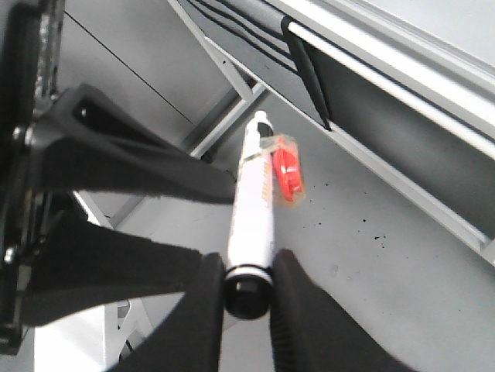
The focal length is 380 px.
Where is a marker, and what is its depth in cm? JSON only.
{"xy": [251, 246], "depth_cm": 11.0}
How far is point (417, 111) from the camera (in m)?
0.380
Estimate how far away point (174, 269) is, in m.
0.165
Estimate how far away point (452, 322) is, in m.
0.878
